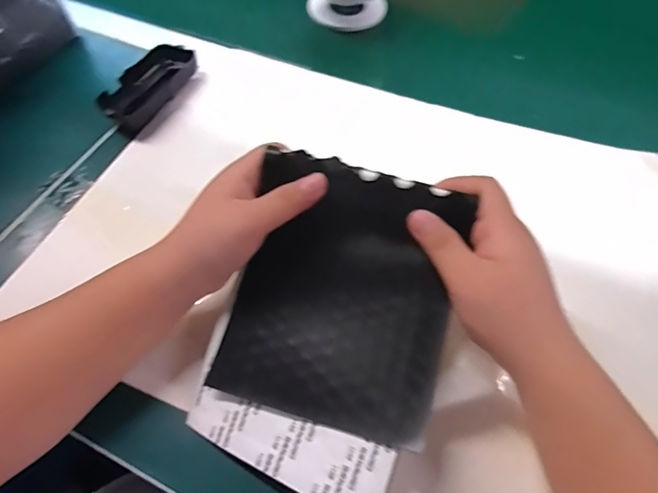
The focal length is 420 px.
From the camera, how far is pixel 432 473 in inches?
10.05

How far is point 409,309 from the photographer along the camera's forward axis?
257 mm

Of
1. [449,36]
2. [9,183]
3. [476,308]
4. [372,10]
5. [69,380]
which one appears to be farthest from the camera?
[449,36]

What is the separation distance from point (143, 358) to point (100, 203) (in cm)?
16.0

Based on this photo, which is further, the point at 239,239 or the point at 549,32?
the point at 549,32

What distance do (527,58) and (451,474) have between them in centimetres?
67.4

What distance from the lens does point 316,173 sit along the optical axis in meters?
0.258

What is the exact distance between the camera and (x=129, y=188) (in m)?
0.381

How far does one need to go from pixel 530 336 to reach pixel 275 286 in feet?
0.489

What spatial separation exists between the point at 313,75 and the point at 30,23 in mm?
285

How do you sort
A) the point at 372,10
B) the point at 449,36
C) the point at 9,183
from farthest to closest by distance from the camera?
the point at 449,36, the point at 372,10, the point at 9,183

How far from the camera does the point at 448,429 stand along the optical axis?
0.864ft

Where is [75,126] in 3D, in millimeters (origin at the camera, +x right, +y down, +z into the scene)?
(-247, -117, 409)

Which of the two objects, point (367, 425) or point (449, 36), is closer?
point (367, 425)

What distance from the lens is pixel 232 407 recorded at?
26.0 cm

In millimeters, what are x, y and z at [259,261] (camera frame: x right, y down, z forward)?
(-44, 10, 269)

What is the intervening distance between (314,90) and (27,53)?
0.951 ft

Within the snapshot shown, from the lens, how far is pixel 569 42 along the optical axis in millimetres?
674

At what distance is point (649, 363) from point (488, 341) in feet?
0.518

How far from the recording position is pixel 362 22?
512 mm

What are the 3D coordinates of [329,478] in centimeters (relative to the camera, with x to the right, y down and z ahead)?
(0.0, 12.8, 23.0)

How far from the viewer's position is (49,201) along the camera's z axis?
37.0 cm

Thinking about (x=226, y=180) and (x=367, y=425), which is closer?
(x=367, y=425)
